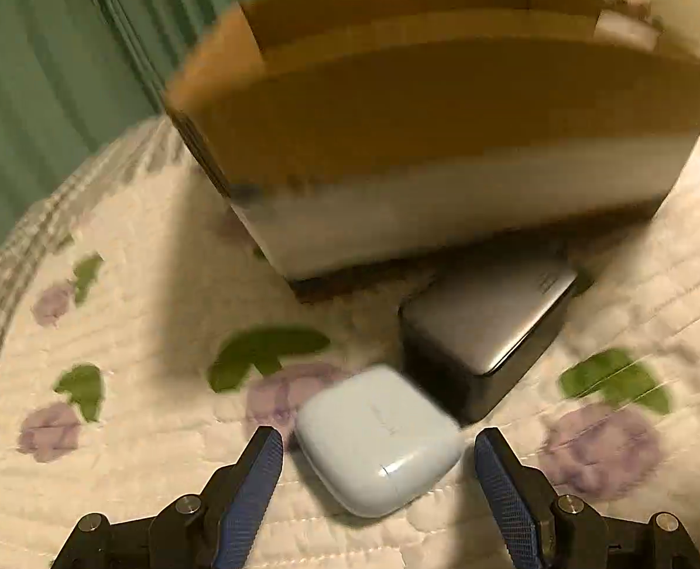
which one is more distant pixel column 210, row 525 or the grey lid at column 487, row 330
the grey lid at column 487, row 330

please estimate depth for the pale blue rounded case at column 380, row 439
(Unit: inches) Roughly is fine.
4 in

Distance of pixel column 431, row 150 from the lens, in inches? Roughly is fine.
4 in

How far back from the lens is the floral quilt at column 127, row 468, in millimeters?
114 mm

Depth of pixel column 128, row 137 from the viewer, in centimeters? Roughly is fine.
40 cm

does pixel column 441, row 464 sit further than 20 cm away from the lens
no

